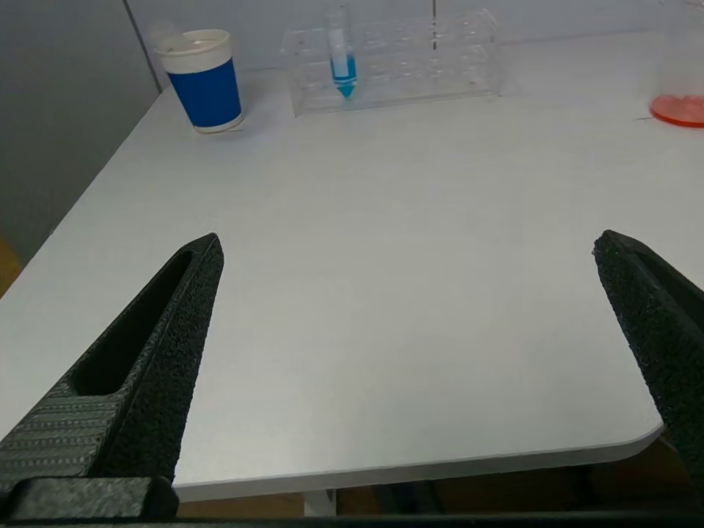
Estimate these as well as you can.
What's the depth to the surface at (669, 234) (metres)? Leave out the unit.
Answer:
0.311
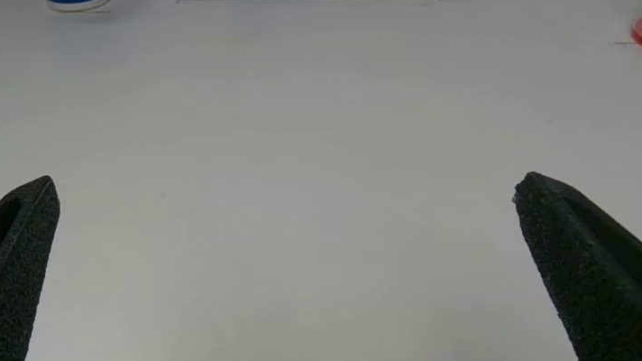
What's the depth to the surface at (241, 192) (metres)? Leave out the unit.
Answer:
0.316
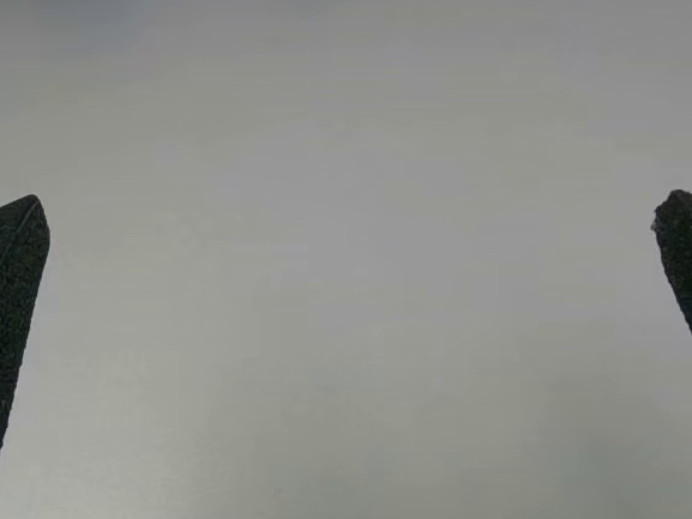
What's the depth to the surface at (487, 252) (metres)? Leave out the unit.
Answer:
0.305
